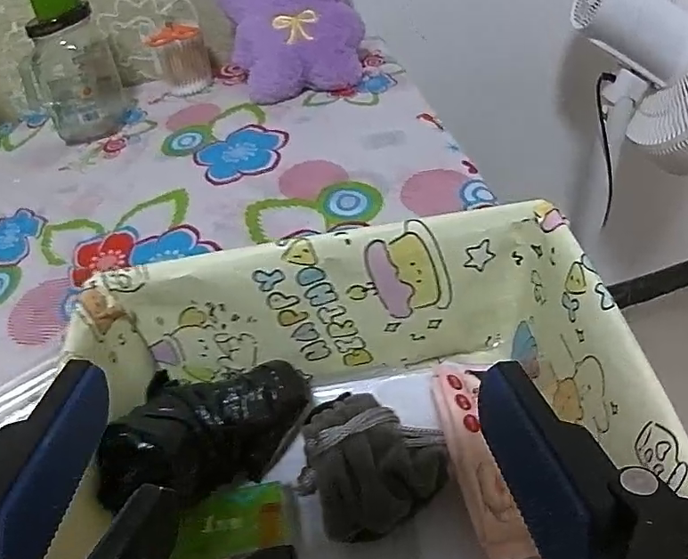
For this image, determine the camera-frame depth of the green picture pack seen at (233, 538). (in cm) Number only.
19

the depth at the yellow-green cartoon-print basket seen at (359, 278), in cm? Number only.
22

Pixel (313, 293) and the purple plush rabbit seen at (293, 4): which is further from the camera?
purple plush rabbit seen at (293, 4)

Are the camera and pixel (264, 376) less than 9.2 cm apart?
no

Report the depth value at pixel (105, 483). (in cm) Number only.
17

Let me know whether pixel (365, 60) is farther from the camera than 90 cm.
no

